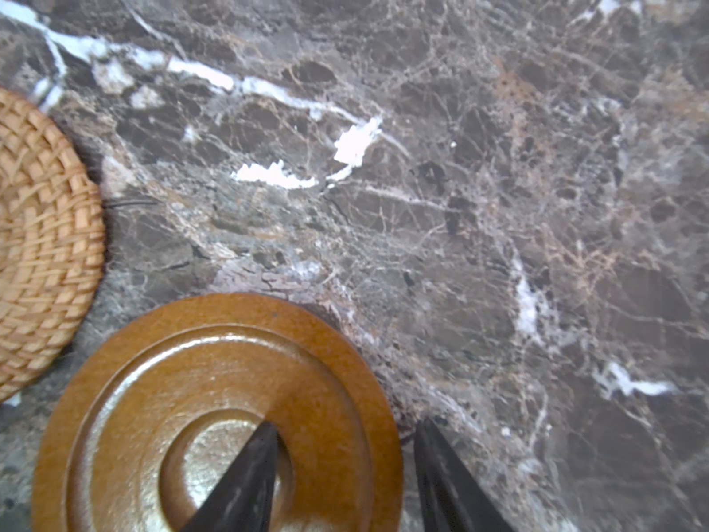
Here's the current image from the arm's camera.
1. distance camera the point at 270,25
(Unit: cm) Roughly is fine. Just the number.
11
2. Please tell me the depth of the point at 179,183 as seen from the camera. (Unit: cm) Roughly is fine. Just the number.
10
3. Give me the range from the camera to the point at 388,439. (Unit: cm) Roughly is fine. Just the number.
9
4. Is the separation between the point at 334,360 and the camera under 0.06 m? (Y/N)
N
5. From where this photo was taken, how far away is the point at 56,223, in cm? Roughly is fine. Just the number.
9
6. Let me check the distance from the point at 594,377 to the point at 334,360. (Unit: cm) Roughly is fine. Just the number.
10
